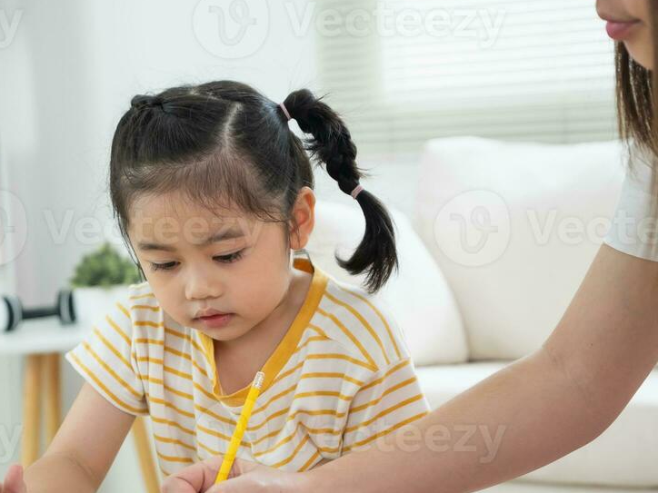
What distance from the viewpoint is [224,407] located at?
3.83 feet

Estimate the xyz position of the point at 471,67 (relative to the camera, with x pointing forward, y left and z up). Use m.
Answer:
(3.07, -0.39, 0.49)

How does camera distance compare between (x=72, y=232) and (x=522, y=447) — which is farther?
(x=72, y=232)

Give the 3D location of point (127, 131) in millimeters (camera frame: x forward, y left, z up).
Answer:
(1176, 212, 121)

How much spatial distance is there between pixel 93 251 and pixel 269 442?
2.19 metres

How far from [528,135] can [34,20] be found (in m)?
1.47

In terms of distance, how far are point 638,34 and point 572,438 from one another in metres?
0.34

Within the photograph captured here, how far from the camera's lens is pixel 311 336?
1186 mm

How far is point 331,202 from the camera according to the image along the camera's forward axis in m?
2.73

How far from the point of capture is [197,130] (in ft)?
3.76

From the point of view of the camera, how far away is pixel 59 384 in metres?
2.68

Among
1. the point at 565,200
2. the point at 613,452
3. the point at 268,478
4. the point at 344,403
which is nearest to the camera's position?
the point at 268,478

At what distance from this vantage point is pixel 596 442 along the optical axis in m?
2.07

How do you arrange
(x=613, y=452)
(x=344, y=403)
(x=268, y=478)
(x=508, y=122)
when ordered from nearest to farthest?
(x=268, y=478) → (x=344, y=403) → (x=613, y=452) → (x=508, y=122)

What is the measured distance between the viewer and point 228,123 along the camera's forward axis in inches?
45.9

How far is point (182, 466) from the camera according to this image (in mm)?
1232

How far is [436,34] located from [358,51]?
0.25m

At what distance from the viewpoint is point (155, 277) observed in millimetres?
1114

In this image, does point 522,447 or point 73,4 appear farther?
point 73,4

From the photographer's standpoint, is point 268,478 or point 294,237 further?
point 294,237

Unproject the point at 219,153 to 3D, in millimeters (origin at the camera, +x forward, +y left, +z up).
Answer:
(1145, 112, 95)

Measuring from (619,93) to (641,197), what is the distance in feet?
0.35

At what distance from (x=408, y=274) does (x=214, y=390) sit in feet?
4.50
